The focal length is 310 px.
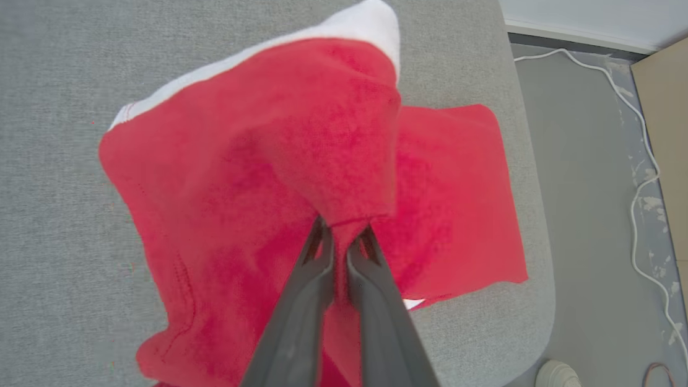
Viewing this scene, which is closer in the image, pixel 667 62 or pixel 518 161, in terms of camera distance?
pixel 518 161

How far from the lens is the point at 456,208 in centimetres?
21.5

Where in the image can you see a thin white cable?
(635, 238)

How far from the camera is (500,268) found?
23.0 cm

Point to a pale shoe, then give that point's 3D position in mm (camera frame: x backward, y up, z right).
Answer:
(558,386), at (-612, -402, 447)

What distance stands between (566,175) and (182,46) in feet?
2.966

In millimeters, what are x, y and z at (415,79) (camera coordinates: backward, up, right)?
(-261, 99, 62)

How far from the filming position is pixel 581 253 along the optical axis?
0.755 m

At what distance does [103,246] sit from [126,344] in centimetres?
6.2

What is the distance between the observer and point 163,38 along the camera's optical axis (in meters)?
0.205

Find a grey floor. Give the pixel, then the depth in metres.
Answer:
(581, 226), 0.766 metres

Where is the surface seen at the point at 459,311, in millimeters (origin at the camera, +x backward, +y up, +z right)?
(-249, -96, 95)

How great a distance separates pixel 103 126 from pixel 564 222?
36.23 inches

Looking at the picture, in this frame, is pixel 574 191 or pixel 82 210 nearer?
pixel 82 210

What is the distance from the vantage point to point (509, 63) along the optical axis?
311mm

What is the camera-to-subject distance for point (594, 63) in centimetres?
84.9

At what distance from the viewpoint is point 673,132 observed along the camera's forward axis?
2.643ft

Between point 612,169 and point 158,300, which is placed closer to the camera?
point 158,300

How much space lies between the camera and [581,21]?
0.706 m

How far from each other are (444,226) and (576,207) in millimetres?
778

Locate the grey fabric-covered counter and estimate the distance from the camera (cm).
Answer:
(30, 152), 17.7 cm
